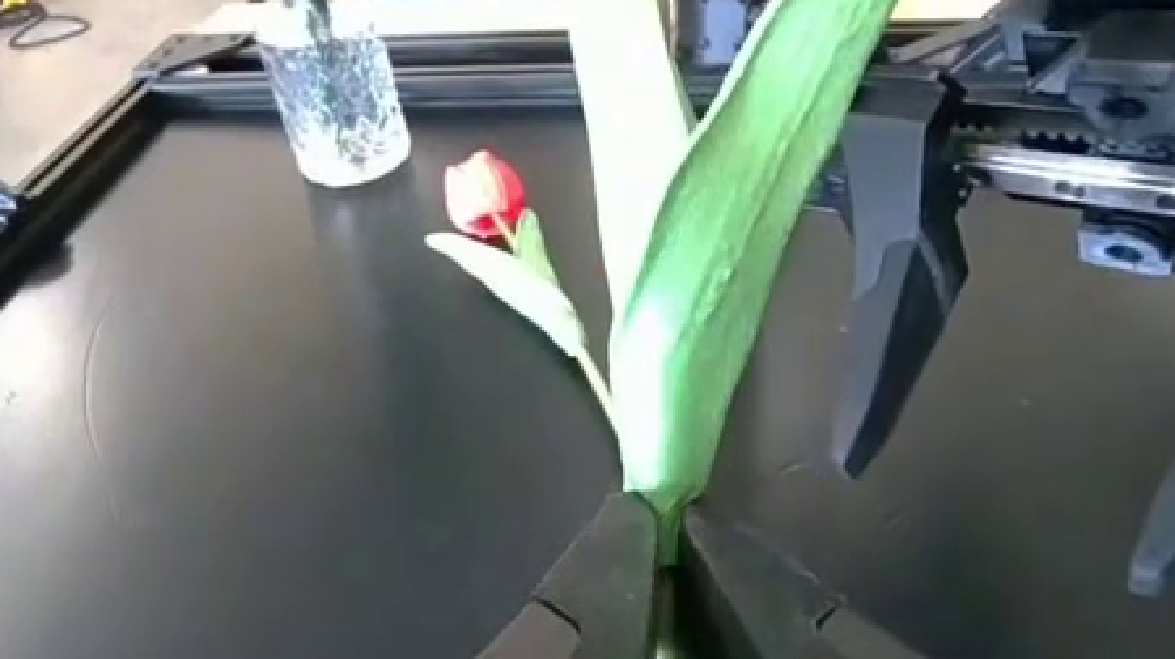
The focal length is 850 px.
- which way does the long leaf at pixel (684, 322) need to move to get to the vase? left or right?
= left
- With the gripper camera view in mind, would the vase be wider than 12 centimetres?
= No.
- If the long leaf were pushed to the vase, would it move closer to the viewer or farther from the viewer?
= farther
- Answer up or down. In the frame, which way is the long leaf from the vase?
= down
